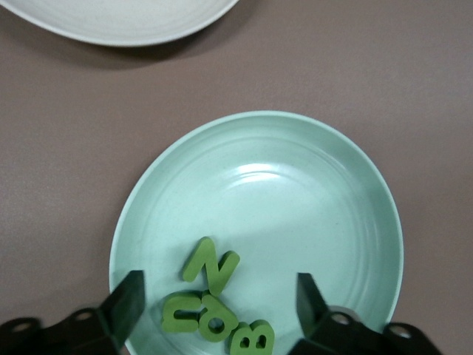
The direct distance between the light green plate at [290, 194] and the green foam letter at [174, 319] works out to 11.6 centimeters.
